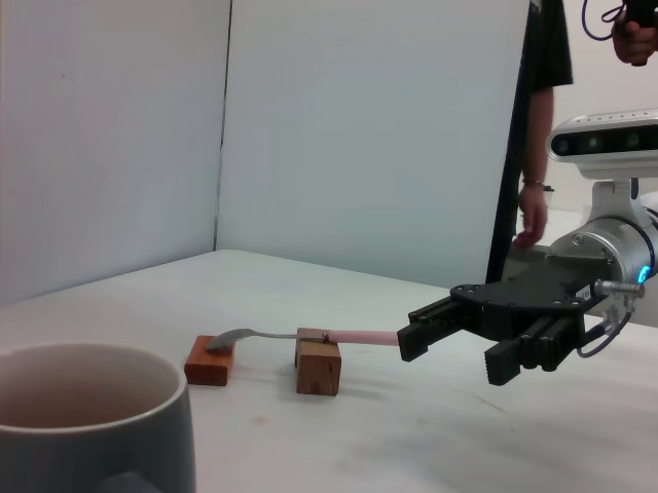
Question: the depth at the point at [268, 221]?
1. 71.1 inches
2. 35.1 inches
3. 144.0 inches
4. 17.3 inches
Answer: 2.

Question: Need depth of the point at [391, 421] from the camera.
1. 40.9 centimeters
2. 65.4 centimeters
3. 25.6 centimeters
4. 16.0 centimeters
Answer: 1.

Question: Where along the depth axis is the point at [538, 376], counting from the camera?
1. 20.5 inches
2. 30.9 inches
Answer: 1.

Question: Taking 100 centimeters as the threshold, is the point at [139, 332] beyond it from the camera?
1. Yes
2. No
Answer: 2.

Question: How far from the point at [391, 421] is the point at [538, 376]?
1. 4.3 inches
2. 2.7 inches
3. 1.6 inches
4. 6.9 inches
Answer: 4.

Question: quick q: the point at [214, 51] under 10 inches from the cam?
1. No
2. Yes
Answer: 1.

